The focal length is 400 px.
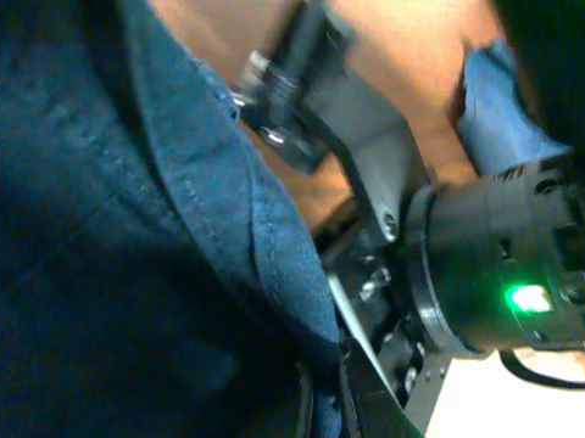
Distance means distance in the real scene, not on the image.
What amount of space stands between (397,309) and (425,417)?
39 mm

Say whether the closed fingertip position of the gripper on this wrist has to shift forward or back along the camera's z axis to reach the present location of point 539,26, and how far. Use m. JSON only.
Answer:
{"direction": "back", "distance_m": 0.025}

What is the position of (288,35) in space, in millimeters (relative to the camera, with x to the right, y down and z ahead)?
(-1, -57, 124)

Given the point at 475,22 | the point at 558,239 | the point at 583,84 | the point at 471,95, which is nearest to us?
the point at 583,84

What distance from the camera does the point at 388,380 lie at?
0.12 meters

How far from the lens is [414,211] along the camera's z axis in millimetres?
125

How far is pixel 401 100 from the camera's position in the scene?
13.50 inches

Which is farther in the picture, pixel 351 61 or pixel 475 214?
pixel 351 61

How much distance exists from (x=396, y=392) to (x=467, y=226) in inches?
2.14

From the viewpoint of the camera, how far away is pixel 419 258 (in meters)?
0.12

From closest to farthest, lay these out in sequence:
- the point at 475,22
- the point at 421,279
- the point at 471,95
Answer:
the point at 421,279, the point at 471,95, the point at 475,22

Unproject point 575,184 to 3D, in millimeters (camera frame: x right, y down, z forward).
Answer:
(69, -8, 91)

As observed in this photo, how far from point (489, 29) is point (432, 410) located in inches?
19.78

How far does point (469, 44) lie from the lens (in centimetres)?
43.9

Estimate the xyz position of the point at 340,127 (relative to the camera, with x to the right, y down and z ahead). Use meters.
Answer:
(0.015, -0.028, 0.122)

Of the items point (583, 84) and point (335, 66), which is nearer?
point (583, 84)

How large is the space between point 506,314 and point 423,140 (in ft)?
0.87

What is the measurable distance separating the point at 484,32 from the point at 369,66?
9.47 inches

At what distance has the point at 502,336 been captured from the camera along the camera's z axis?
0.360ft

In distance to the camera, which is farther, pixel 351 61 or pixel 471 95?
pixel 471 95

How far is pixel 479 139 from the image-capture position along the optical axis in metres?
0.37

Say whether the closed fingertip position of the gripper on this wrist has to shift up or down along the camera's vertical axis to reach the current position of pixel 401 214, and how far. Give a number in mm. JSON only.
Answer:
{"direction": "up", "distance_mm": 35}

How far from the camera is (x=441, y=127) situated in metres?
0.37

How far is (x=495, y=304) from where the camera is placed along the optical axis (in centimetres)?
10.6

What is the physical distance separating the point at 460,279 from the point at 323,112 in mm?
64

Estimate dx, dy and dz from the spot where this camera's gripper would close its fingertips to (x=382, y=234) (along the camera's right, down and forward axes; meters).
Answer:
(0.021, -0.029, 0.026)

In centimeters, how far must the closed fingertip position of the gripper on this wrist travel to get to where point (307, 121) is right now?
7.0
